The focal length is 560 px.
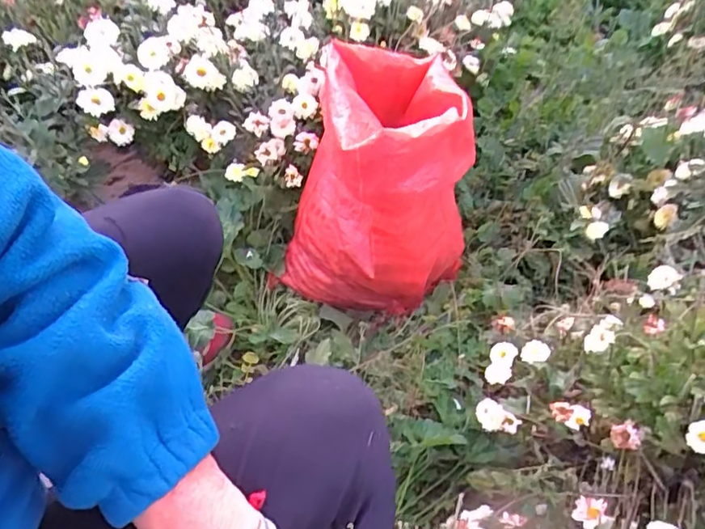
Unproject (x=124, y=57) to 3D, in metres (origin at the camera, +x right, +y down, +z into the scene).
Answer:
(-0.404, -0.367, 0.990)

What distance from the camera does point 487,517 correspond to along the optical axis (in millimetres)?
601

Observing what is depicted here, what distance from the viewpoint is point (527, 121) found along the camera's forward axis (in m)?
1.110

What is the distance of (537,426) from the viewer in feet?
2.268

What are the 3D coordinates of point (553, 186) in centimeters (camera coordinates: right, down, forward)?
(35.8, -13.9, 99.8)

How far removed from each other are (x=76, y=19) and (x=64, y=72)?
21.2cm

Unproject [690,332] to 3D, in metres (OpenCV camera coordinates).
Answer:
(0.324, 0.066, 0.537)

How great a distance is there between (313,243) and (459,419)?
0.385m

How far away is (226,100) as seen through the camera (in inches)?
40.02

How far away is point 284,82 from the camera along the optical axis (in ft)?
3.394

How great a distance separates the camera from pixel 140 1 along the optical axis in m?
1.057

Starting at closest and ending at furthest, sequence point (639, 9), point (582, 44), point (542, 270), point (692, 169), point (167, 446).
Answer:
point (167, 446), point (692, 169), point (542, 270), point (582, 44), point (639, 9)

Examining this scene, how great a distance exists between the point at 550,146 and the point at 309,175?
464 millimetres

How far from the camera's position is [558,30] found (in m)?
1.047

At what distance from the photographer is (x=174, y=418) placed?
30.2 centimetres

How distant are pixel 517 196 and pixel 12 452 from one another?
36.63 inches

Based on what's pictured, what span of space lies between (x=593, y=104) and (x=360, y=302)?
669 mm

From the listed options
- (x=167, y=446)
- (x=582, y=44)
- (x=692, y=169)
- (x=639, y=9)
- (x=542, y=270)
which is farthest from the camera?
(x=639, y=9)

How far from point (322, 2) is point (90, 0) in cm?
44.9

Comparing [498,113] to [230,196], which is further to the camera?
[498,113]

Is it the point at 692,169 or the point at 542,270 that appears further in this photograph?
the point at 542,270

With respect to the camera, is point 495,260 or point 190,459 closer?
point 190,459

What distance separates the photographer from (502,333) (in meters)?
0.733
